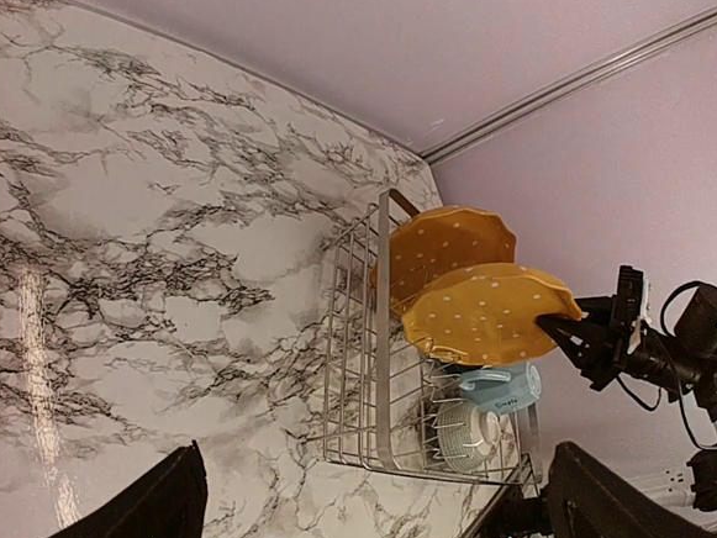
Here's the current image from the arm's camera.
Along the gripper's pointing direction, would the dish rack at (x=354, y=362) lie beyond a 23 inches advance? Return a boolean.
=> false
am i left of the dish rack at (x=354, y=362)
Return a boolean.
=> false
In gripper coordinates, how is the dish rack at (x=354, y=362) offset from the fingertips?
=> left 0.9 inches / down 8.9 inches / forward 12.8 inches
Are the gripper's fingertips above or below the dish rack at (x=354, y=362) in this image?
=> below
